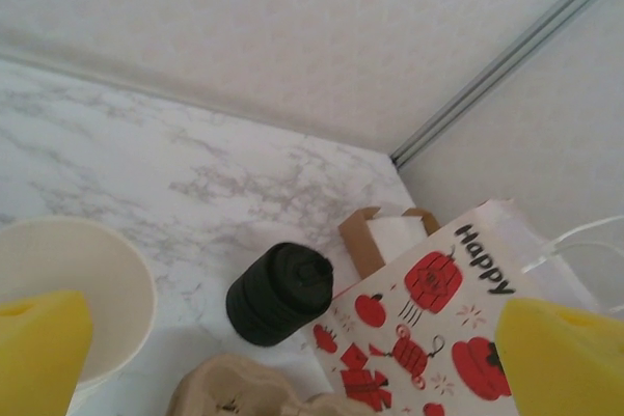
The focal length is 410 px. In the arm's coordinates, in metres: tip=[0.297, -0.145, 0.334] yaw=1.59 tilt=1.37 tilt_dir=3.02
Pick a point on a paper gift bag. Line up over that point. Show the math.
Paper gift bag: at (403, 340)
Going straight down, the gripper lands: below the picture
Offset right in the picture ≈ 0.258 m
Offset up in the picture ≈ 0.144 m
Picture right, in the arm's axes = (cos(yaw), sin(yaw)) = (cos(1.59), sin(1.59)) = (-0.019, 1.000)
Picture up, in the arm's axes = (-sin(yaw), cos(yaw)) = (-1.000, -0.019)
Move = offset right × picture right + offset up × picture up = 0.258 × (-0.019, 1.000) + 0.144 × (-1.000, -0.019) = (-0.149, 0.255) m
New position = tip + move = (0.297, -0.145) + (-0.149, 0.255) = (0.148, 0.110) m
Distance to move = √((-0.149)² + 0.255²) = 0.295 m
Lined up before the move (within 0.02 m)? 0.295 ≥ 0.02, so no
